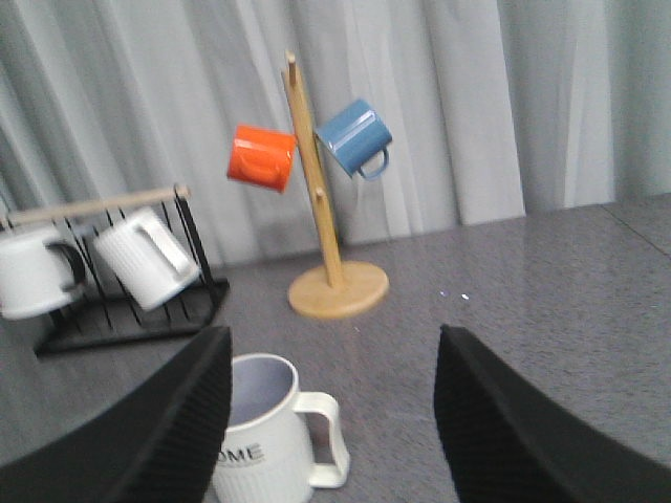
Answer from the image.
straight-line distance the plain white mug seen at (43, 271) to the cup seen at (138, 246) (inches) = 5.5
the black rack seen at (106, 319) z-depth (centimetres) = 72.7
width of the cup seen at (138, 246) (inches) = 4.1
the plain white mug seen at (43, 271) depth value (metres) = 0.636
